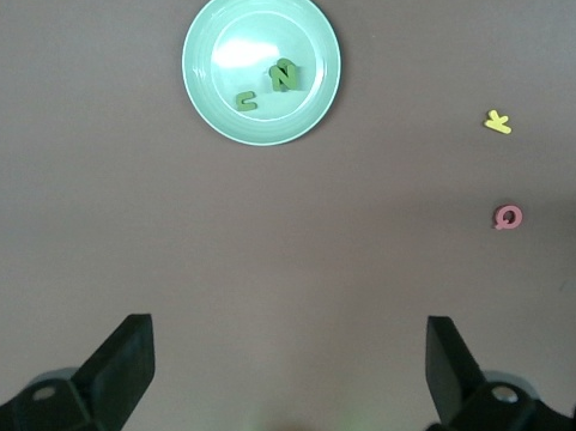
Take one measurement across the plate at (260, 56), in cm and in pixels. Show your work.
Physical span ≈ 19.9 cm
Opposite edges: (182, 64), (340, 64)
Apparent span = 340 - 182 = 158 px
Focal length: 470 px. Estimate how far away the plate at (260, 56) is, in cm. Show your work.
Depth = focal length * physical span / apparent span = 470 * 19.9 / 158 = 59.2 cm
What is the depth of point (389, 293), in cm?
65.2
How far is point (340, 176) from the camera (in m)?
0.624
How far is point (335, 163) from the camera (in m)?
0.621
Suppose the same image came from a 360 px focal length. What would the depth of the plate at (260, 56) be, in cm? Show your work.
Depth = focal length * physical span / apparent span = 360 * 19.9 / 158 = 45.3 cm
